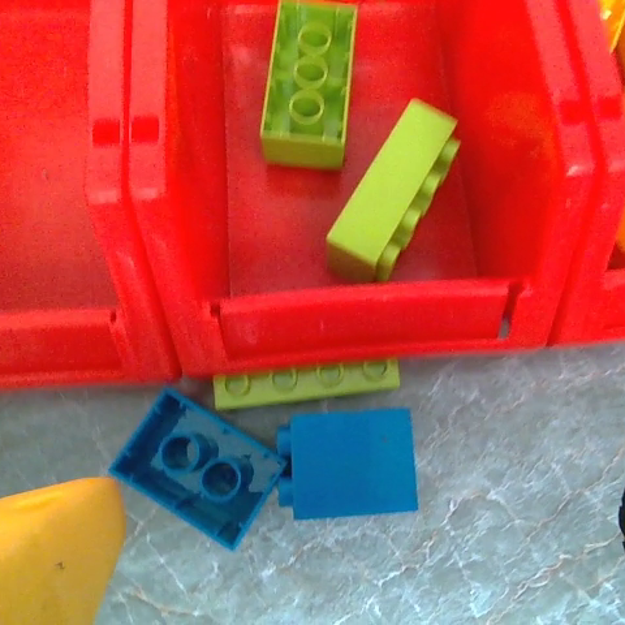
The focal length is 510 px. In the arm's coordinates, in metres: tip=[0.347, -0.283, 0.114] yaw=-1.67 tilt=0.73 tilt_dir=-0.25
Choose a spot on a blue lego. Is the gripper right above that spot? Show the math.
Blue lego: pixel (185, 458)
Going straight down, the gripper lands at: (341, 484)
Offset right in the image: about -0.052 m
Offset up in the image: about 0.008 m
Image right, in the arm's axes = (cos(yaw), sin(yaw)) = (cos(-1.67), sin(-1.67)) = (-0.099, -0.995)
Image up, in the arm's axes = (-sin(yaw), cos(yaw)) = (0.995, -0.099)
Move = offset right * image right + offset up * image up = -0.052 * (-0.099, -0.995) + 0.008 * (0.995, -0.099) = (0.013, 0.051) m
Target = tip + move = (0.347, -0.283) + (0.013, 0.051) = (0.360, -0.232) m
Length of the move = sqrt(0.013^2 + 0.051^2) = 0.053 m
Lined up (within 0.02 m)? 0.053 >= 0.02, so no
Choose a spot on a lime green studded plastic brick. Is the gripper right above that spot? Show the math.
Lime green studded plastic brick: pixel (389, 201)
Going straight down, the gripper lands at: (341, 484)
Offset right in the image: about 0.017 m
Offset up in the image: about 0.092 m
Image right, in the arm's axes = (cos(yaw), sin(yaw)) = (cos(-1.67), sin(-1.67)) = (-0.099, -0.995)
Image up, in the arm's axes = (-sin(yaw), cos(yaw)) = (0.995, -0.099)
Move = offset right * image right + offset up * image up = 0.017 * (-0.099, -0.995) + 0.092 * (0.995, -0.099) = (0.090, -0.026) m
Target = tip + move = (0.347, -0.283) + (0.090, -0.026) = (0.437, -0.309) m
Length of the move = sqrt(0.090^2 + (-0.026)^2) = 0.094 m
Lined up (within 0.02 m)? 0.094 >= 0.02, so no
